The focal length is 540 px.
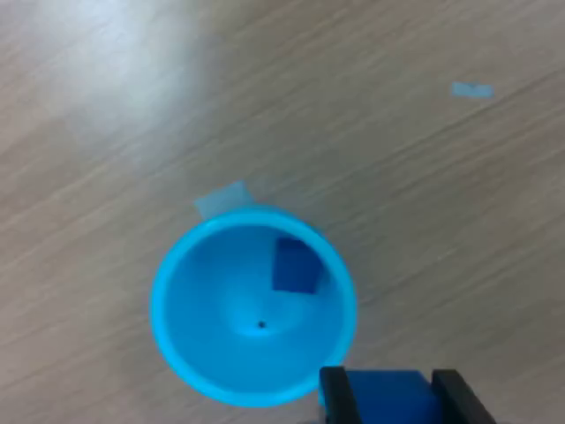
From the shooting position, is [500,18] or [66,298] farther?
[66,298]

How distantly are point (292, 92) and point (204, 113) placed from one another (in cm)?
5.3

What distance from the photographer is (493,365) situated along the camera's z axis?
34.6 centimetres

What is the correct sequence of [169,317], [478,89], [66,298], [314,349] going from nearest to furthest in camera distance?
[169,317]
[314,349]
[478,89]
[66,298]

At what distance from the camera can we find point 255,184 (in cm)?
32.6

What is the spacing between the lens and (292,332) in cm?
33.0

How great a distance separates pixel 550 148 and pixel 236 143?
186mm

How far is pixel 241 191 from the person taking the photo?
1.069 feet

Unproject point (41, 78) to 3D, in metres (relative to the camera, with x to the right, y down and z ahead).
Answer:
(-0.139, -0.078, 0.315)

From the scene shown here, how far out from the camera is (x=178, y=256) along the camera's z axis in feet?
0.844

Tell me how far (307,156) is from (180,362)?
0.137 metres

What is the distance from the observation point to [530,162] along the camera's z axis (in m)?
0.324

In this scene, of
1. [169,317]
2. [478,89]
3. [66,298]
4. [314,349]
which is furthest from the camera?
[66,298]

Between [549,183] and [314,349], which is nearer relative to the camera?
[314,349]

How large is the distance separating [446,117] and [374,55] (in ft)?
0.183

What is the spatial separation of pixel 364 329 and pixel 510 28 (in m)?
0.197

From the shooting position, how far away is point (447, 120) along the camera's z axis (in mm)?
319

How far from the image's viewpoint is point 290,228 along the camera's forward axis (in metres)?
0.250

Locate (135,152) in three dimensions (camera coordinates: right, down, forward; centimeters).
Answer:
(-8.7, -3.7, 32.2)

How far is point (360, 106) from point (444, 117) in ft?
0.163

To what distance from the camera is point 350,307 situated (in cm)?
26.0

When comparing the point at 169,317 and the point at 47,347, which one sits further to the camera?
the point at 47,347

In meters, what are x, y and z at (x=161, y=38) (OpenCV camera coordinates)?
(-0.068, -0.100, 0.311)
